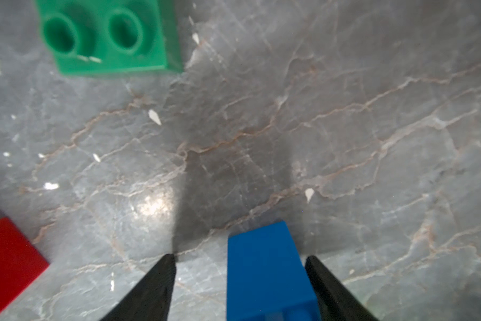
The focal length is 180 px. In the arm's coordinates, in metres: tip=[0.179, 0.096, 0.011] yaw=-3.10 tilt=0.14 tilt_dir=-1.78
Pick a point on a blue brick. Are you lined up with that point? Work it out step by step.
Blue brick: pixel (265, 267)
Spot straight below the gripper: (243, 253)
Gap right in the picture ~ 0.009 m
Gap up in the picture ~ 0.016 m, ignoring height (the point only appears below the landing spot because of the viewpoint)
Picture right, in the arm's axes = (cos(yaw), sin(yaw)) = (cos(-3.10), sin(-3.10)) = (-0.999, -0.042)
Picture up, in the arm's axes = (-sin(yaw), cos(yaw)) = (0.042, -0.999)
Move = gap right * picture right + gap up * picture up = 0.009 * (-0.999, -0.042) + 0.016 * (0.042, -0.999) = (-0.008, -0.016) m
Goal = tip + move = (0.179, 0.096) + (-0.008, -0.016) = (0.171, 0.080) m
Length of the move = sqrt((-0.008)**2 + (-0.016)**2) = 0.018 m
Lined up (within 0.02 m)? 0.018 < 0.02, so yes
